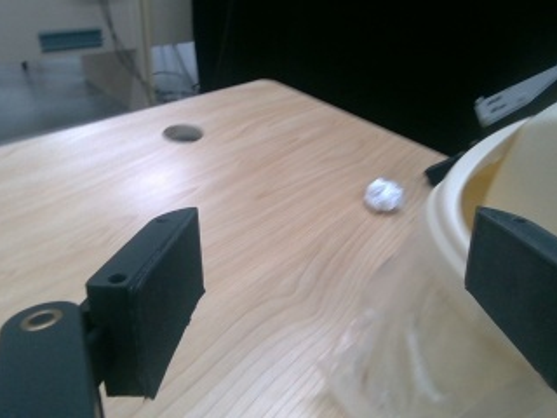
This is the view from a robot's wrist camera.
what is distance of the white tissue to the camera
I need it in meters. Number only.
0.404
Check whether the width of the white tissue is under 0.08 m. Yes or no?
yes
